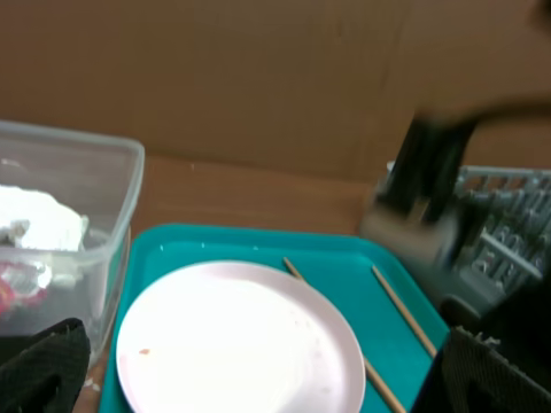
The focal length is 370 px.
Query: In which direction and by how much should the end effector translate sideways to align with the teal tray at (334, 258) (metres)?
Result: right 0.078
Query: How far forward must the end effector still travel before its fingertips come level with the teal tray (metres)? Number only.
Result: 0.301
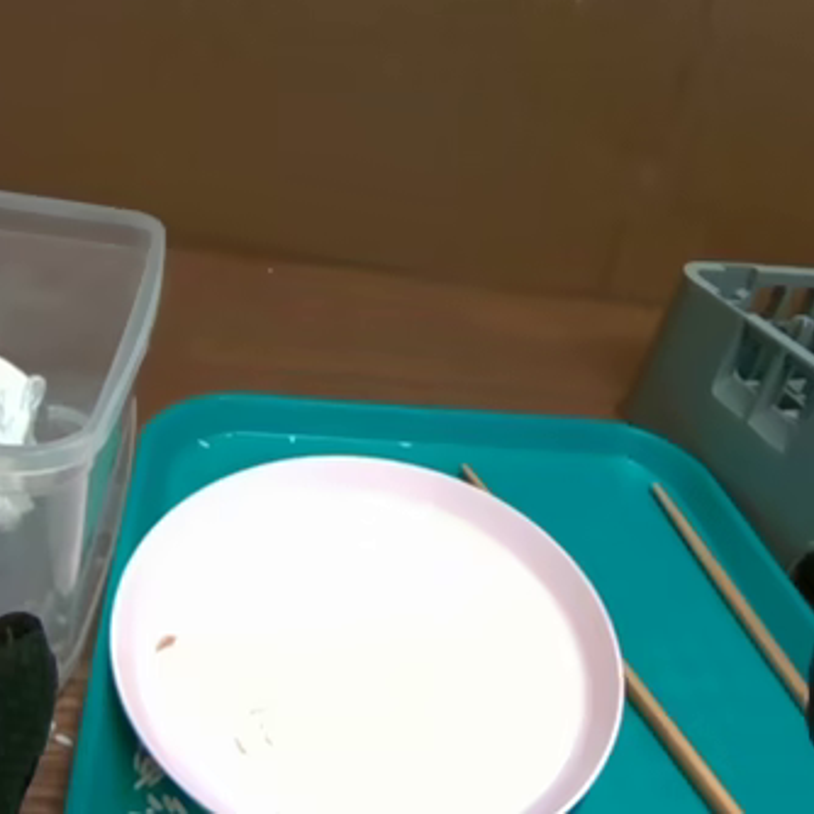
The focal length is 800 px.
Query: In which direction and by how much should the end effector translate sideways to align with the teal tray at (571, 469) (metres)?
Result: right 0.075
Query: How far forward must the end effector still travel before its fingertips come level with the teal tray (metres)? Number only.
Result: 0.304
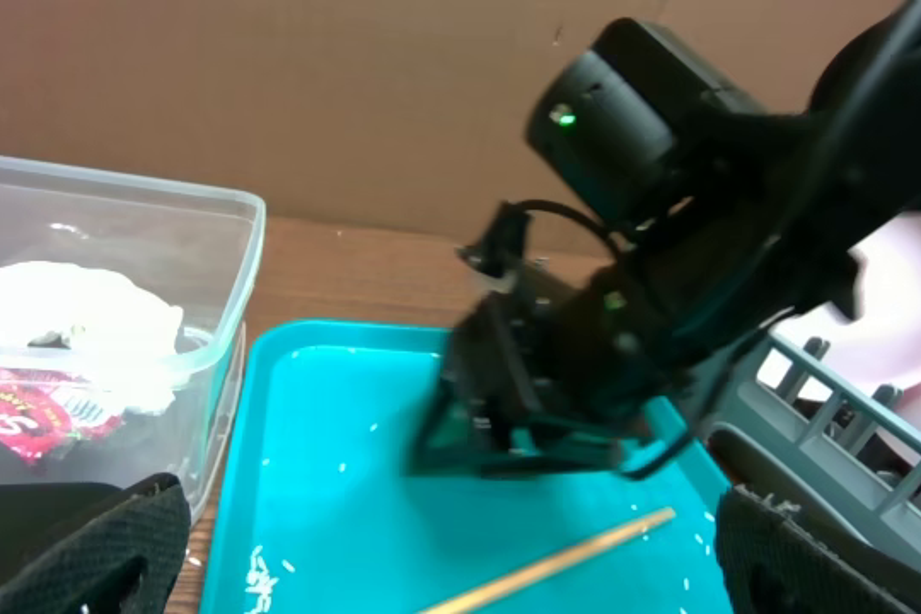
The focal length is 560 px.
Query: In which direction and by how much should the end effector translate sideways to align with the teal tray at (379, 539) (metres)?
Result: left 0.038
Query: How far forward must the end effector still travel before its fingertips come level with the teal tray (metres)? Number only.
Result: 0.127
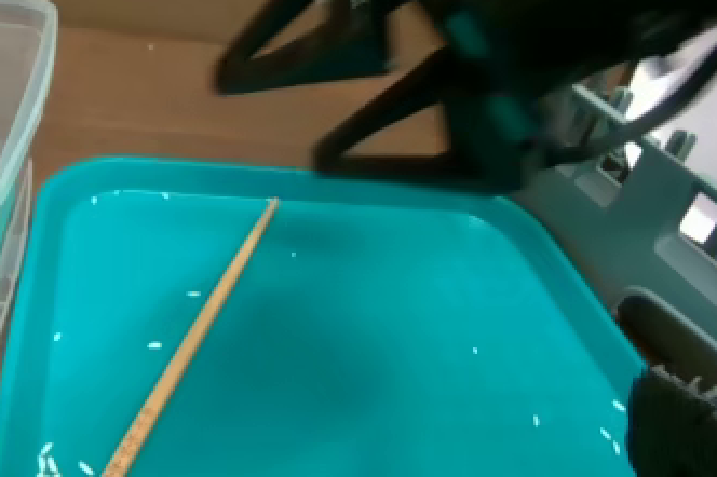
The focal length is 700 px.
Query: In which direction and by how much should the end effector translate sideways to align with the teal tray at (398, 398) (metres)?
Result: right 0.045
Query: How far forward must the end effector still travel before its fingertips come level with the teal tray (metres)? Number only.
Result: 0.161
